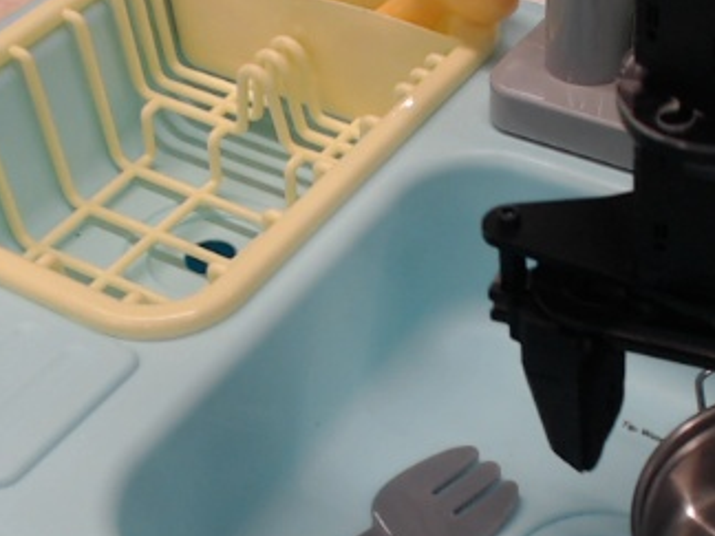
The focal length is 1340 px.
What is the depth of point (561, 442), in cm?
32.3
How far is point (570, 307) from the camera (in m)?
0.297
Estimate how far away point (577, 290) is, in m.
0.299
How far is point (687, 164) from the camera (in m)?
0.252
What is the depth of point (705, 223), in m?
0.260
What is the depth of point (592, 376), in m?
0.314
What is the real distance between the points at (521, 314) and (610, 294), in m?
0.021
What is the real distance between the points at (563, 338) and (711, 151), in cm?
6.9
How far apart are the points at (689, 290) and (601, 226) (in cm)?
2.8
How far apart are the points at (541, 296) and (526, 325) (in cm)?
0.8
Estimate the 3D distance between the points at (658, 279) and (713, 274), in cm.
1.2
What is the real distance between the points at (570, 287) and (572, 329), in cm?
0.9
